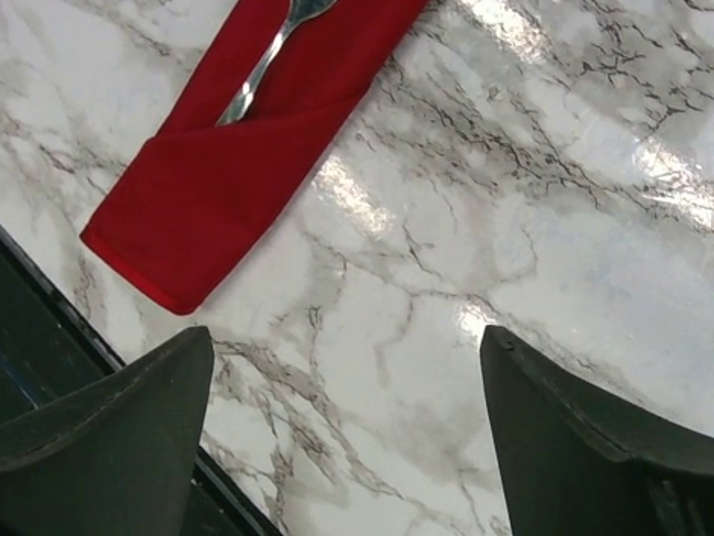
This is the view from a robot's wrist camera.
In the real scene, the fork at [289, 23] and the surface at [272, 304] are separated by 151 mm, point to point.
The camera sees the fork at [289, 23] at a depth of 293 mm.
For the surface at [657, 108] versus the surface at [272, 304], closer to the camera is the surface at [657, 108].
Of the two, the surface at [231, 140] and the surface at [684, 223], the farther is the surface at [231, 140].
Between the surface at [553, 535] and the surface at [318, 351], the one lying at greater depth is the surface at [318, 351].
